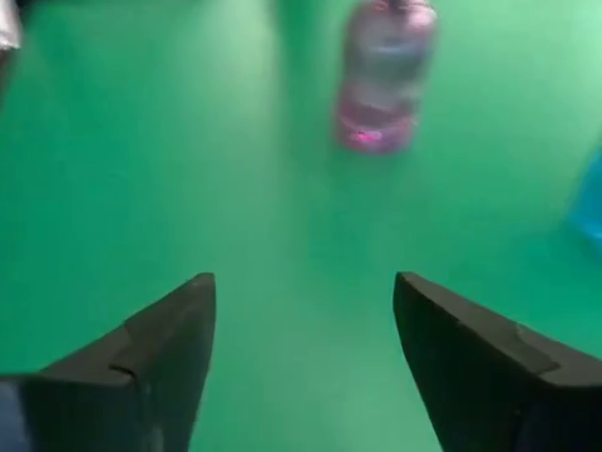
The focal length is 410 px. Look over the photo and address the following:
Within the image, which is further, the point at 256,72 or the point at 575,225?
the point at 256,72

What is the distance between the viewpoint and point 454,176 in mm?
329

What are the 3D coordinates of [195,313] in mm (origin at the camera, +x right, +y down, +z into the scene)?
(-21, 17, 79)

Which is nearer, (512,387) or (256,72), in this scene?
(512,387)

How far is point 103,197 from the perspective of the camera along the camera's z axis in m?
0.321

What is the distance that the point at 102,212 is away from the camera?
312mm

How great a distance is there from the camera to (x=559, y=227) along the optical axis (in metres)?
0.300

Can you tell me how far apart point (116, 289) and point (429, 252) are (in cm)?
22.1

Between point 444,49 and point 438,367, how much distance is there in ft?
1.367

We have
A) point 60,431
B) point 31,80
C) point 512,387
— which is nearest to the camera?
point 60,431

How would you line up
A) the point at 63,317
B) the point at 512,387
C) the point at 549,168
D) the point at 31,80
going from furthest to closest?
the point at 31,80 → the point at 549,168 → the point at 63,317 → the point at 512,387

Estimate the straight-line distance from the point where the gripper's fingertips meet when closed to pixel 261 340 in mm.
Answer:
156

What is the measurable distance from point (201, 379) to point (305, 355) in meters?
0.170

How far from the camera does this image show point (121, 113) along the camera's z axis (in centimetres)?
38.1

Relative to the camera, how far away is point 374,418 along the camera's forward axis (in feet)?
0.750

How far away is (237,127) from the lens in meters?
0.366

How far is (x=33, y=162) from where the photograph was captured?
0.346m

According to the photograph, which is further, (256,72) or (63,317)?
(256,72)

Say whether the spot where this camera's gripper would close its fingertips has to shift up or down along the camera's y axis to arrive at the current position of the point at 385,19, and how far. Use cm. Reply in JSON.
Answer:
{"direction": "up", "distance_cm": 14.4}

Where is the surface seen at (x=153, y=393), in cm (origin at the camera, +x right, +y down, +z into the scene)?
(-2.2, 2.5, 6.0)

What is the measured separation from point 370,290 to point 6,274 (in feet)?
0.863

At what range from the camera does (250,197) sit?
0.319 meters

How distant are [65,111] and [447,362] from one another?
426 millimetres

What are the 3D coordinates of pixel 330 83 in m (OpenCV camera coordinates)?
(0.028, -0.139, 0.399)

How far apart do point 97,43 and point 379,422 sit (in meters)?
0.484

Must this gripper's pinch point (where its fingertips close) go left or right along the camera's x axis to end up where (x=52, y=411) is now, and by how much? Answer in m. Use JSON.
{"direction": "left", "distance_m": 0.025}

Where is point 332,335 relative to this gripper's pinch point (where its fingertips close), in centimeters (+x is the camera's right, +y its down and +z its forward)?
(1.8, 5.0, 14.6)
